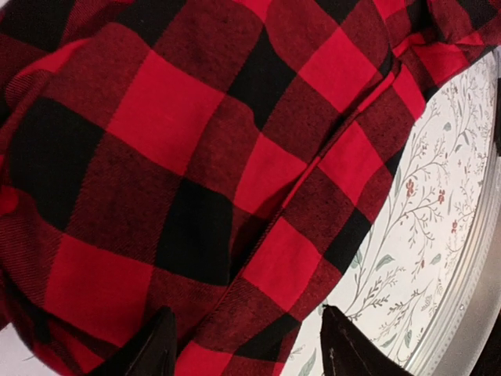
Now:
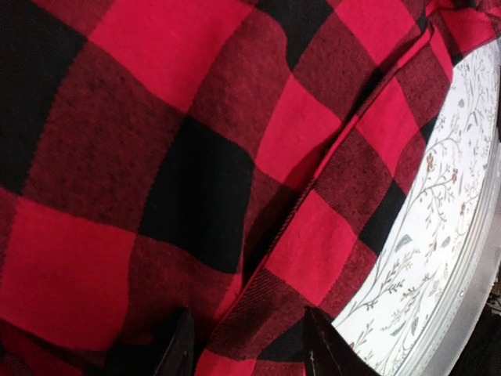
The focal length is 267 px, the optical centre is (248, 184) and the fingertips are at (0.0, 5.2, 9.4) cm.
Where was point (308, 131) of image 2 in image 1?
[277, 174]
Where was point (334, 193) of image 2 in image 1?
[299, 219]
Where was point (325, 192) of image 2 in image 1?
[291, 218]
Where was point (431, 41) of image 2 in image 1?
[394, 83]
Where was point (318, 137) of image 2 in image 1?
[286, 178]
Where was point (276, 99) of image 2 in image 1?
[248, 155]
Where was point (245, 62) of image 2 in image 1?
[222, 136]
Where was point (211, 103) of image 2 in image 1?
[202, 169]
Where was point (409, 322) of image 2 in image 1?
[400, 334]
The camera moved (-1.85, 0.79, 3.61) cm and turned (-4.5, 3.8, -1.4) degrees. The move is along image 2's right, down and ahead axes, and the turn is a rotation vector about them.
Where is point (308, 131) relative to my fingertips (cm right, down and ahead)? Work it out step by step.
In image 1: (277, 174)
Lens distortion: small
With the camera's turn undone = (277, 174) rotated by (4.5, -3.8, 1.4) degrees = (260, 153)
Parallax in x = 260 − 308 = -48 px
Pixels from centre = 260 − 248 = 12 px
Depth = (focal length × move right − pixels from centre × move ahead) / parallax = (267 × (-1.85) − 12 × 3.61) / (-48) = (-493.95 − 43.32) / (-48) = -537.27 / (-48) = 11.2 cm
Right of the camera = (x − centre x) × depth / focal length = (308 − 248) × 11.2 / 267 = 2.5 cm
Down from the camera = (y − centre y) × depth / focal length = (131 − 184) × 11.2 / 267 = -2.2 cm
Offset = (right, down, depth) − fingertips = (2.5, -2.2, 11.2) − (0.0, 5.2, 9.4) = (2.5, -7.4, 1.8) cm
Between the fingers? no
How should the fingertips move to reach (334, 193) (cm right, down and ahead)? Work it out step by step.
In image 1: (299, 219)
Lens distortion: small
With the camera's turn undone = (299, 219) rotated by (4.5, -3.8, 1.4) degrees = (280, 199)
Parallax in x = 280 − 334 = -54 px
Pixels from centre = 280 − 248 = 32 px
Depth = (focal length × move right − pixels from centre × move ahead) / parallax = (267 × (-1.85) − 32 × 3.61) / (-54) = (-493.95 − 115.52) / (-54) = -609.47 / (-54) = 11.3 cm
Right of the camera ≈ 3.8 cm
Down from the camera ≈ 0.4 cm
Offset = (right, down, depth) − fingertips = (3.8, 0.4, 11.3) − (0.0, 5.2, 9.4) = (3.8, -4.8, 1.9) cm
Between the fingers? no
